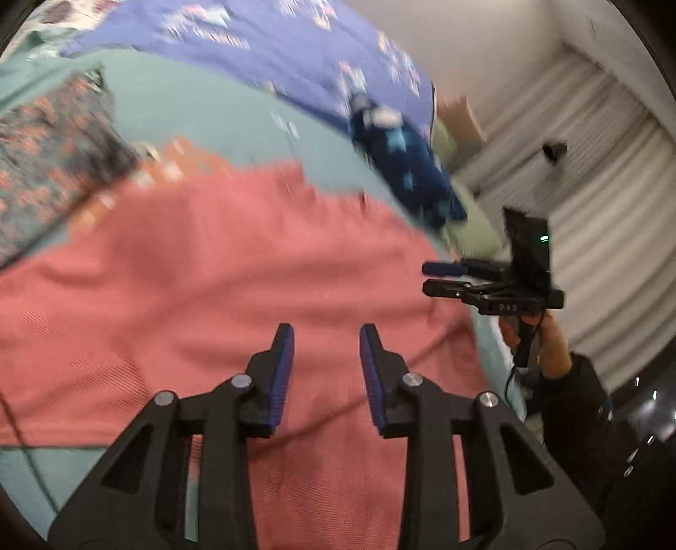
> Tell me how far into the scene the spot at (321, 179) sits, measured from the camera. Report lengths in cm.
approx. 28.5 centimetres
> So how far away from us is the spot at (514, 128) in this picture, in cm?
approx. 118.4 centimetres
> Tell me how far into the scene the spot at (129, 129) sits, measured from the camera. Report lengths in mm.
approx. 184 millimetres
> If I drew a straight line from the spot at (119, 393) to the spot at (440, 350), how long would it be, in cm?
approx. 27.0 centimetres
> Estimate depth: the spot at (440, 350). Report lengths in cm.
approx. 24.0 centimetres
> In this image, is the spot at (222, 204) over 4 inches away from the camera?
yes
